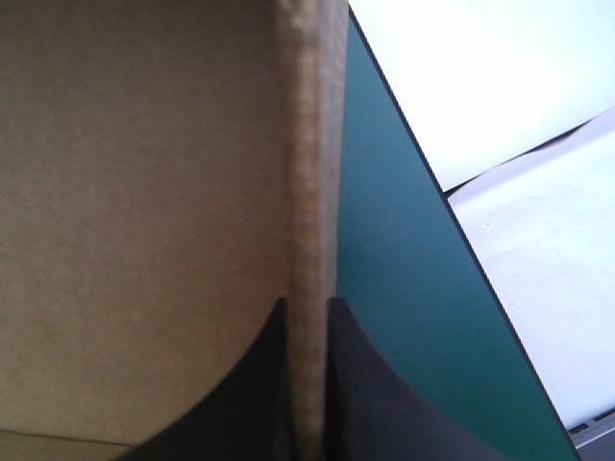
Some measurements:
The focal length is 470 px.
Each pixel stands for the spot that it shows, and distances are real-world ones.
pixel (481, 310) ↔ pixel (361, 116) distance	12.3 centimeters
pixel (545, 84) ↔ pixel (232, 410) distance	28.3 centimeters
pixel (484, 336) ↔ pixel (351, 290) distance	7.6 centimeters
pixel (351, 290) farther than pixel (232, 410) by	18.6 centimeters
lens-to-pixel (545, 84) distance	28.6 centimeters
